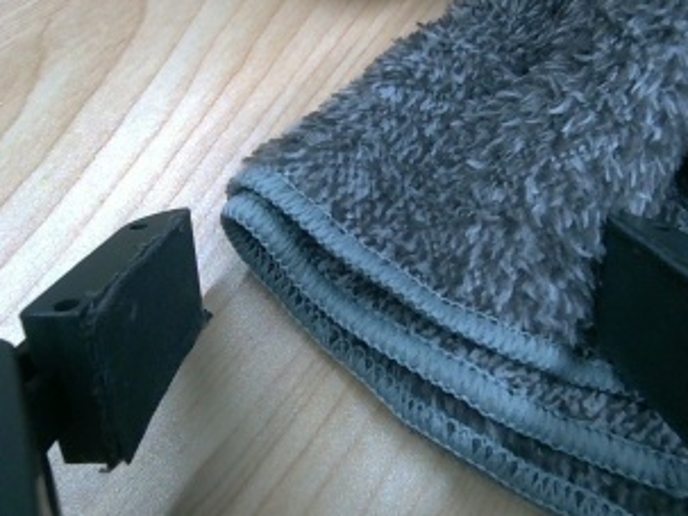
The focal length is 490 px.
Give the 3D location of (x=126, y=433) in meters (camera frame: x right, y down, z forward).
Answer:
(-0.031, 0.025, 0.070)

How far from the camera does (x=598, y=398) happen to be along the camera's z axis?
0.306 feet

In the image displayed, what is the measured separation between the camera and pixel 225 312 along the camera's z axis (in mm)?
112

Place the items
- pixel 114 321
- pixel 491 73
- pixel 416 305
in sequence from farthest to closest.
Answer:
pixel 491 73, pixel 416 305, pixel 114 321

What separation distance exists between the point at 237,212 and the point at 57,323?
0.048 metres

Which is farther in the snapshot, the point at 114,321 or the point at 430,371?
the point at 430,371

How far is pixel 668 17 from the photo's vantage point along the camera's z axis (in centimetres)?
10.7

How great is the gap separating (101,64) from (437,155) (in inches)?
3.68

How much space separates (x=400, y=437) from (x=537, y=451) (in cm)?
2.8

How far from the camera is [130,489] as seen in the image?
0.097 m

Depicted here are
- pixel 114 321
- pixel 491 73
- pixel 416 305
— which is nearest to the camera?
pixel 114 321

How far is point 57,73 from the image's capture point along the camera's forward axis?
13.0 cm

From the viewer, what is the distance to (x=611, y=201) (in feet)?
0.311

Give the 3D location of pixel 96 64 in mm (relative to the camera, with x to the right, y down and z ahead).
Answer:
(-66, -52, 132)

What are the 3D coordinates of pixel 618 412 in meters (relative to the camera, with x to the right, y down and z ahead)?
(0.053, 0.030, 0.093)

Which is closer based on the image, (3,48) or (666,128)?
(666,128)

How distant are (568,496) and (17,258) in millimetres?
127

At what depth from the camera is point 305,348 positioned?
110 millimetres

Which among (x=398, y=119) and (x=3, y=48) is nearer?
(x=398, y=119)

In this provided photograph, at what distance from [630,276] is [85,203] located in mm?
117

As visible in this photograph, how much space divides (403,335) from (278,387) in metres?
0.030

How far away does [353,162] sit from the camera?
0.106 m

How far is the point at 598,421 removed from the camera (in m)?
0.092
